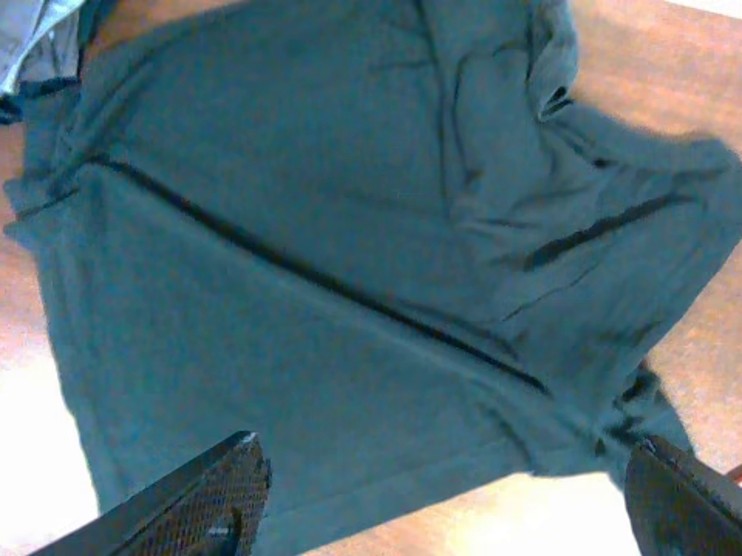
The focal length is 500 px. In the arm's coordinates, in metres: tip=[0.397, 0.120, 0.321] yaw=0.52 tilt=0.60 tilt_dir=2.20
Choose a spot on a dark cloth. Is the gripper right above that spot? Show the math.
Dark cloth: at (376, 255)
Where the gripper would land: (476, 384)
Gap right in the picture ≈ -0.088 m
Gap up in the picture ≈ 0.110 m
Picture right, in the arm's axes = (cos(yaw), sin(yaw)) = (cos(0.52), sin(0.52)) = (0.868, 0.497)
Picture up, in the arm's axes = (-sin(yaw), cos(yaw)) = (-0.497, 0.868)
Move = gap right × picture right + gap up × picture up = -0.088 × (0.868, 0.497) + 0.110 × (-0.497, 0.868) = (-0.131, 0.052) m
Goal = tip + move = (0.397, 0.120) + (-0.131, 0.052) = (0.266, 0.172) m
Distance to move = √((-0.131)² + 0.052²) = 0.141 m
Lined up (within 0.02 m)? 0.141 ≥ 0.02, so no
